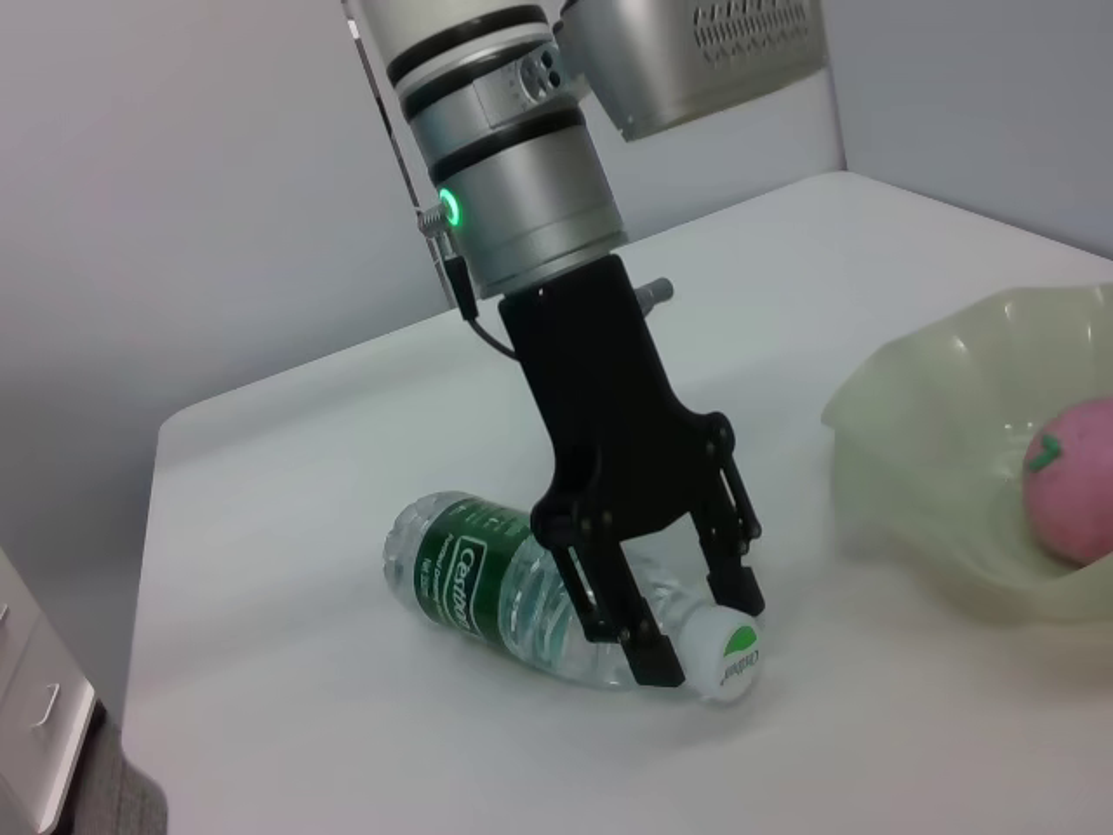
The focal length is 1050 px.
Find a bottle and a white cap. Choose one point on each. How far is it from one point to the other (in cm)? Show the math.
Bottle: at (465, 564), depth ~ 43.8 cm
White cap: at (717, 644), depth ~ 37.4 cm
Difference across the image ~ 9.8 cm
Depth difference = 43.8 - 37.4 = 6.4 cm
Distance = sqrt(difference across the image**2 + depth difference**2) = sqrt(9.8**2 + 6.4**2) = 11.7 cm
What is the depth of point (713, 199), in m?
0.896
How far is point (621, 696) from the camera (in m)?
0.422
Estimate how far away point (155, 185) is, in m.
0.773
